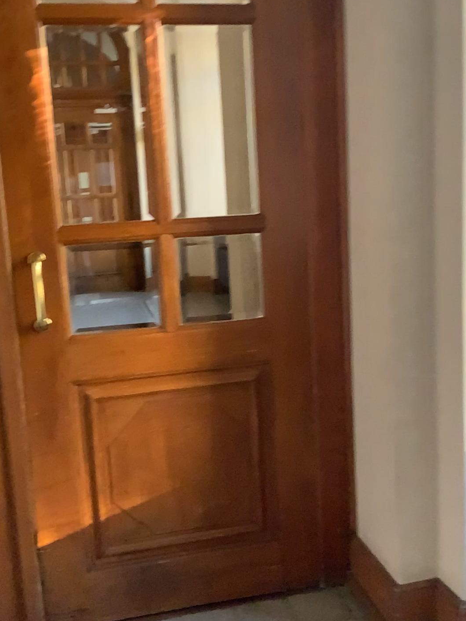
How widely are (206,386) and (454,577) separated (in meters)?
1.02

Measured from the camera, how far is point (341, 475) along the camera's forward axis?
2.68m

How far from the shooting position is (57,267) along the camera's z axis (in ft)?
7.66

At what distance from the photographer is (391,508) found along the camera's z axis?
237cm

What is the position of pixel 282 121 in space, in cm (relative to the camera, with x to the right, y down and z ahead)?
(17, -65, 240)

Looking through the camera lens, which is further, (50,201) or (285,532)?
(285,532)

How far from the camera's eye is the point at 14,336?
91.2 inches

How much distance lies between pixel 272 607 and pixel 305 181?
1.56 meters

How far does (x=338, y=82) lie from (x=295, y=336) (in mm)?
911

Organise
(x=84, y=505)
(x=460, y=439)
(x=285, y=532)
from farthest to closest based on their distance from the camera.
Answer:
(x=285, y=532) > (x=84, y=505) > (x=460, y=439)

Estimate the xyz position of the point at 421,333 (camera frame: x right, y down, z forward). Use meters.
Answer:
(0.60, 0.07, 2.23)

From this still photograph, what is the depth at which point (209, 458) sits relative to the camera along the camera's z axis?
2.58 meters

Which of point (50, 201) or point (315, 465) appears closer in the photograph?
point (50, 201)

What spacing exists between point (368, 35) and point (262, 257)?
0.81 metres

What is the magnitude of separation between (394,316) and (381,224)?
11.7 inches

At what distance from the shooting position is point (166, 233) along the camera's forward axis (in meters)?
2.35

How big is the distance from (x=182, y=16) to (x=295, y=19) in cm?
38

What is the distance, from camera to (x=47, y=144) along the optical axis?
225cm

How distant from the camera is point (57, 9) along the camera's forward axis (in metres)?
2.24

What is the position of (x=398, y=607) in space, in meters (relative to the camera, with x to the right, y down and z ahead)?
(0.56, 1.01, 2.42)

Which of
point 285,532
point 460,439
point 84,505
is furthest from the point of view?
point 285,532

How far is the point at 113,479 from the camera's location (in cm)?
251

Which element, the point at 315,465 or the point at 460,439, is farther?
the point at 315,465
